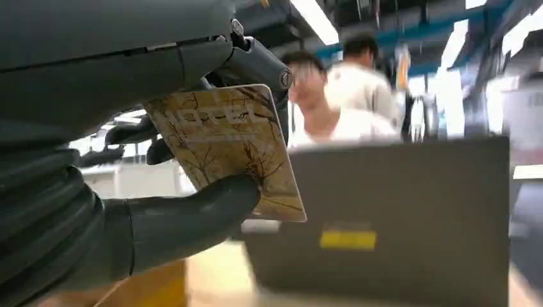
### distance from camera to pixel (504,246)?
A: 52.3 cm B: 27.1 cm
B

